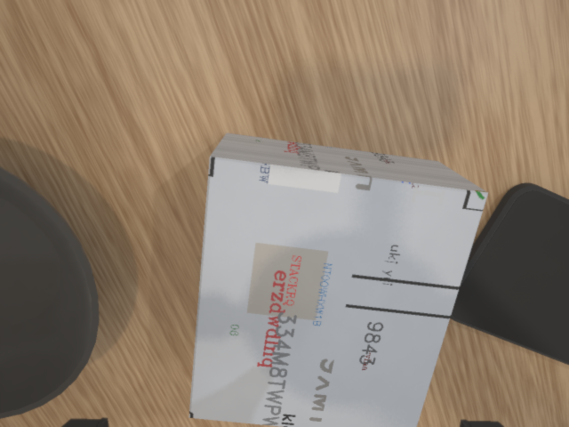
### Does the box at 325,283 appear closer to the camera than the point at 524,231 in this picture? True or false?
true

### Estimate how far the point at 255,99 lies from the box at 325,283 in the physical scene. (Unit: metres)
It comes to 0.085 metres.

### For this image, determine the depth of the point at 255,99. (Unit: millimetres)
That's 188 millimetres.

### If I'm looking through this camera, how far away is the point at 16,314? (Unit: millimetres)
Roughly 218 millimetres.

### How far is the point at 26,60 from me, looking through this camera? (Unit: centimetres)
About 18.2 centimetres from the camera.

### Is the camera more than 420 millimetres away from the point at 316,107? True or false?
false

